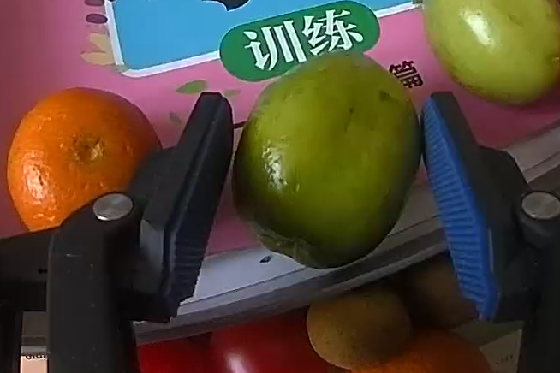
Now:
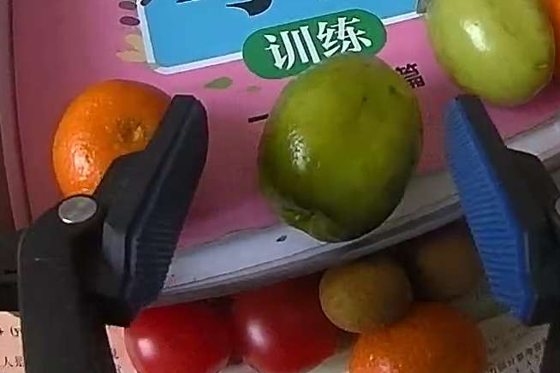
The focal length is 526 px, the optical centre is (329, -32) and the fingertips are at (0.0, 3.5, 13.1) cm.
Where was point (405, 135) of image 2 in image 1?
[400, 144]
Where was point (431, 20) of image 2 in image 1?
[428, 10]
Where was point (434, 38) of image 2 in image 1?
[431, 31]
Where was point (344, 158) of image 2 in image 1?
[331, 172]
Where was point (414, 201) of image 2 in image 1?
[411, 218]
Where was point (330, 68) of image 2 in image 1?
[315, 68]
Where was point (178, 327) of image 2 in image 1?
[152, 362]
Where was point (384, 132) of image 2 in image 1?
[376, 141]
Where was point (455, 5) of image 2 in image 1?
out of view
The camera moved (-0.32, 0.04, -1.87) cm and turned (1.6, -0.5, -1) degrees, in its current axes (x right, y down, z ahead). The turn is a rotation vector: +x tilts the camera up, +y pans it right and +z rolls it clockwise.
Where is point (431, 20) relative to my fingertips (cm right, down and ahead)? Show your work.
Same point in image 1: (428, 10)
Lens distortion: small
Without the rotation = (428, 10) rotated by (-1.6, 0.5, 1) degrees = (432, 27)
Parallax in y = 27 − 20 = 7 px, too small to triangulate
Depth ≈ 17.0 cm
Right of the camera = (x − centre x) × depth ÷ focal length = (431 − 329) × 17.0 ÷ 526 = 3.3 cm
Down from the camera = (y − centre y) × depth ÷ focal length = (20 − (-32)) × 17.0 ÷ 526 = 1.7 cm
Offset = (right, down, depth) − fingertips = (3.3, 1.7, 17.0) − (0.0, 3.5, 13.1) = (3.3, -1.8, 3.9) cm
Between the fingers? no
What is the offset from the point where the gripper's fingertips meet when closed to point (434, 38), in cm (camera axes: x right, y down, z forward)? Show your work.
Same point in image 1: (431, 31)
Lens distortion: too large to triangulate
Depth ≈ 17.0 cm
Right of the camera = (x − centre x) × depth ÷ focal length = (434 − 329) × 17.0 ÷ 526 = 3.4 cm
Down from the camera = (y − centre y) × depth ÷ focal length = (38 − (-32)) × 17.0 ÷ 526 = 2.3 cm
Offset = (right, down, depth) − fingertips = (3.4, 2.3, 17.0) − (0.0, 3.5, 13.1) = (3.4, -1.2, 3.9) cm
Between the fingers? no
